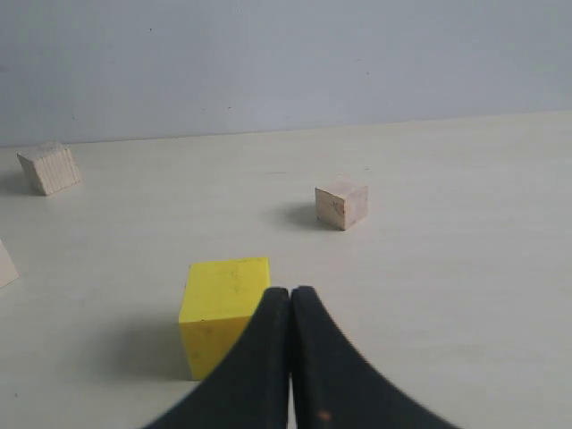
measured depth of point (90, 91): 26.6 in
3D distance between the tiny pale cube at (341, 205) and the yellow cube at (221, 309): 7.4 in
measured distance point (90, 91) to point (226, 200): 12.4 in
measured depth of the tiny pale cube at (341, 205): 17.3 in
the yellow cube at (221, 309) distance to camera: 11.6 in
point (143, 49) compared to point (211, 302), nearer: point (211, 302)
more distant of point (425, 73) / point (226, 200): point (425, 73)
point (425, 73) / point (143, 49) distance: 16.0 in
